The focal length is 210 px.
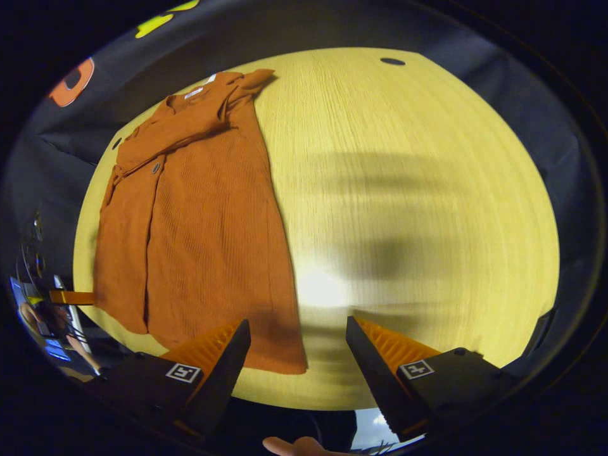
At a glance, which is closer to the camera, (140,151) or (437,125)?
(437,125)

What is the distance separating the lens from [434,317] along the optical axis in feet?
0.450

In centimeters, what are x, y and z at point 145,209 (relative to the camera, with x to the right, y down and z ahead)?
(-22.9, -3.3, 23.1)

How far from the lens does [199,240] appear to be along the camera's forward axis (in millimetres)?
197

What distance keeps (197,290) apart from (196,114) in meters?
0.314

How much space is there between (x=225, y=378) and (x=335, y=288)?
0.119 meters

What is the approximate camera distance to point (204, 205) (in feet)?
0.684

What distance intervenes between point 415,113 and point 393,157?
103mm

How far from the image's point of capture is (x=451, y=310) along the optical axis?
0.441ft

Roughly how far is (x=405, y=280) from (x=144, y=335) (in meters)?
0.337

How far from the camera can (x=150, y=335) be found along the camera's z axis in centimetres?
18.0

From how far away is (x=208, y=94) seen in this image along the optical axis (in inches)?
12.09

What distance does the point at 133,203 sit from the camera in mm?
248

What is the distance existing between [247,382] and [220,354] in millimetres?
127

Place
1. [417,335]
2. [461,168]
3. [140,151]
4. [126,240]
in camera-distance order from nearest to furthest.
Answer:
1. [417,335]
2. [461,168]
3. [126,240]
4. [140,151]

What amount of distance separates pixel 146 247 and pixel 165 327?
4.74 inches

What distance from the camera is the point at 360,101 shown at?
0.223m

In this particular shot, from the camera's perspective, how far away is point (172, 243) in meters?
0.202

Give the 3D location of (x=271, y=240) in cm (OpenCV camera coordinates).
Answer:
(-2.9, 1.3, 18.3)

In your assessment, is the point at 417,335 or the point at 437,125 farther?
the point at 437,125

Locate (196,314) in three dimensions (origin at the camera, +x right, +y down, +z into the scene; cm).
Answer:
(-11.1, 10.1, 17.3)

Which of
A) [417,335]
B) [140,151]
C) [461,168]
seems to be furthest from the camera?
[140,151]
